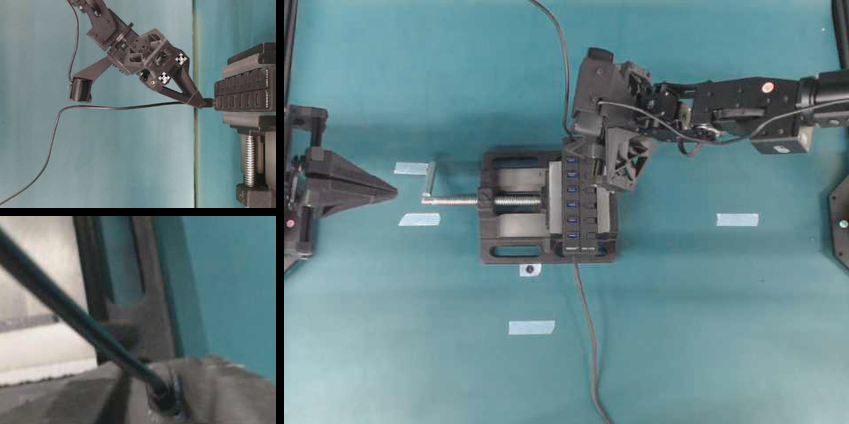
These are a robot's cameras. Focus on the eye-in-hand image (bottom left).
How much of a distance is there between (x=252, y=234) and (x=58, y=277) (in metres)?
0.090

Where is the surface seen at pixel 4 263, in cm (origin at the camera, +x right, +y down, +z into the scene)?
(-1.6, -0.7, 7.2)

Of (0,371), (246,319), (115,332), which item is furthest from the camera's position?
(246,319)

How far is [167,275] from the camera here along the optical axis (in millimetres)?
258

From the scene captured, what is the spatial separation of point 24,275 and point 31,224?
0.535 ft

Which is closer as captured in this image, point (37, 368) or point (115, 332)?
point (37, 368)

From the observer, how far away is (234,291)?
0.258m

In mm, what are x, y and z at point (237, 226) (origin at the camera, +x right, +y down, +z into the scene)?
(44, -41, 266)

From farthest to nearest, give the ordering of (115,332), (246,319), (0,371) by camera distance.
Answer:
(246,319) → (115,332) → (0,371)

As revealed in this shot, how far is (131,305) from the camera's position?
0.810 ft

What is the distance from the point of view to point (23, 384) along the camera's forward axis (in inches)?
7.60

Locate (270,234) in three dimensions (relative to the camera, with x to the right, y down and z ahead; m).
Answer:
(0.058, -0.038, 0.265)

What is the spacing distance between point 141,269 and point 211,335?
40mm

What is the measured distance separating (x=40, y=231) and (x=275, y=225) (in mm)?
103

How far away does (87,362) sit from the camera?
0.194 m

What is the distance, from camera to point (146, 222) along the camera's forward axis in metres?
0.255

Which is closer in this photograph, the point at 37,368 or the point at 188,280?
the point at 37,368

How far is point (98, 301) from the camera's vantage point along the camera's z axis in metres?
0.240

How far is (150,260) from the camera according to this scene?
9.90 inches

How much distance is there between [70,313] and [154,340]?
0.153 metres

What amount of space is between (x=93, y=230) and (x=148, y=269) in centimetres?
3.0

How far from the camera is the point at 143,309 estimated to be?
0.246 m
